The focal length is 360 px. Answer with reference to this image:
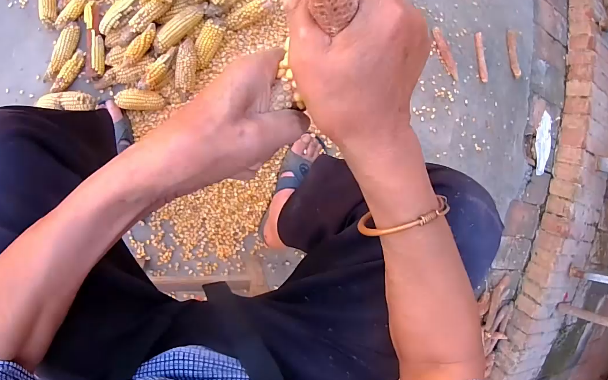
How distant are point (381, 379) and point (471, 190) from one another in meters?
0.231

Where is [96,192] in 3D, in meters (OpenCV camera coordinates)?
(-0.121, 0.000, 0.183)

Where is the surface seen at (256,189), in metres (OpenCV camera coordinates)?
(-0.099, -0.002, 0.735)

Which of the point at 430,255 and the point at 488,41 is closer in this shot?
the point at 430,255

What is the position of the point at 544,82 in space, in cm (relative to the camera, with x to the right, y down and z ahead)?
(74.7, -34.7, 88.3)

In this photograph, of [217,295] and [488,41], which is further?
[488,41]

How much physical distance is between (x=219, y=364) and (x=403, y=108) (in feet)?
0.935

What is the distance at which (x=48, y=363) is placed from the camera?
267 millimetres

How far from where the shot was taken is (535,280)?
0.970m

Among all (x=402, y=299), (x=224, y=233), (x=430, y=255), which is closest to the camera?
(x=430, y=255)

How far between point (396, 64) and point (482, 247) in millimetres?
207

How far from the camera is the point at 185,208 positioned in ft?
2.302

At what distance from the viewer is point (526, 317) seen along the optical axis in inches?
38.14

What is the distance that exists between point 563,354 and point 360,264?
1370mm

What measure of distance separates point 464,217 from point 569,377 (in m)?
1.608

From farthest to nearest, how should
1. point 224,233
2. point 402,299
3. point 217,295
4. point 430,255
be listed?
point 224,233 → point 217,295 → point 402,299 → point 430,255

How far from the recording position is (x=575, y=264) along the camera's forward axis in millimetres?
911

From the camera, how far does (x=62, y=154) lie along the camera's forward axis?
0.258 m

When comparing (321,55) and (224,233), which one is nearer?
(321,55)

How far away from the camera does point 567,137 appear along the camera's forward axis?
35.45 inches

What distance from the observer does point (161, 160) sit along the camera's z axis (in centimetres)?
18.2

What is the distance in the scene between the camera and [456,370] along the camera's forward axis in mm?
260

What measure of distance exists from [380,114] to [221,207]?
1.873 ft
